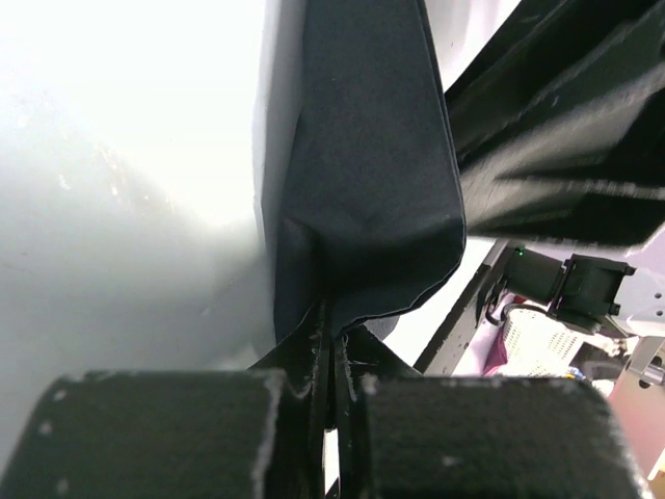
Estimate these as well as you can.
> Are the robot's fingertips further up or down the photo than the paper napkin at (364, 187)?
down
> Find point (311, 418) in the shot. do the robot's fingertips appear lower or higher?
higher
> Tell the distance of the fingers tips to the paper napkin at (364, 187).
5.3cm
